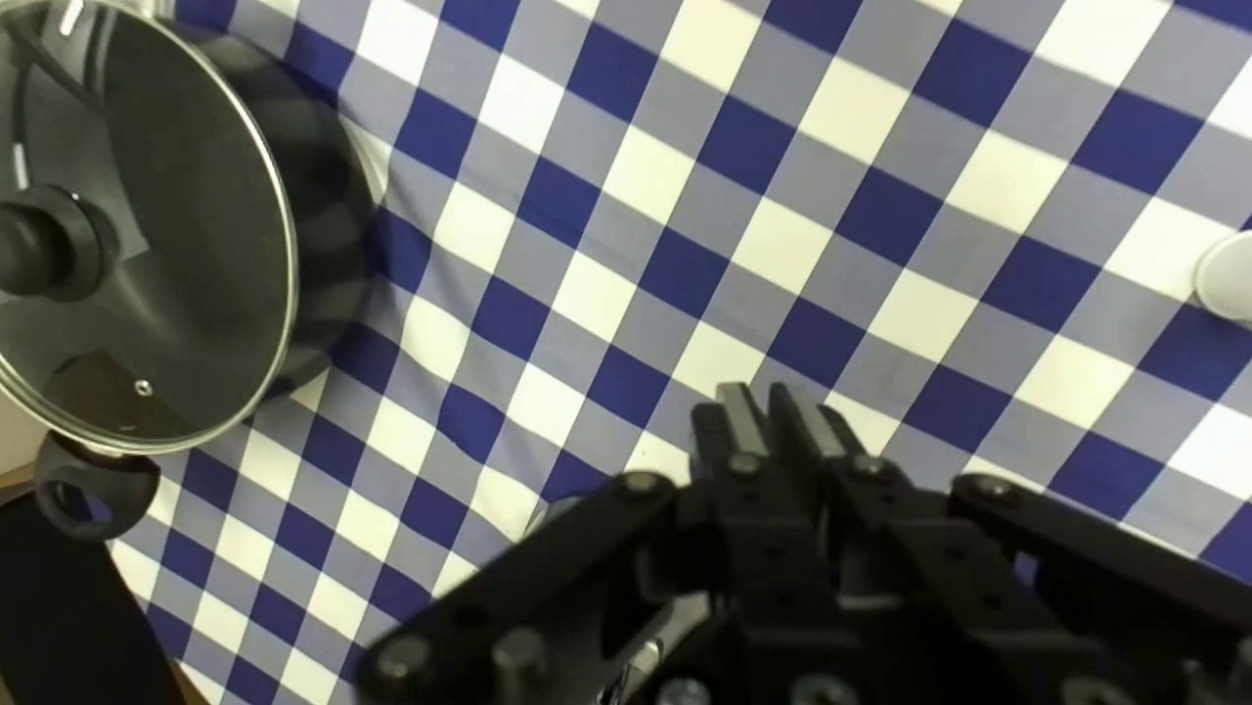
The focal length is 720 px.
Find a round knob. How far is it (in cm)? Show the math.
Pixel: (32, 236)
Edge pixels: (35, 209), (35, 293)
Size in pixels = 293 - 209 = 84 px
True size ≈ 4.2 cm
Distance from the camera = focal length · true size / size in pixels = 720 · 4.2 / 84 = 36.0 cm
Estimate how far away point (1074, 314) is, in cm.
38.7
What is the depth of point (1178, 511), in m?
0.403
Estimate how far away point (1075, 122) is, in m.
0.362
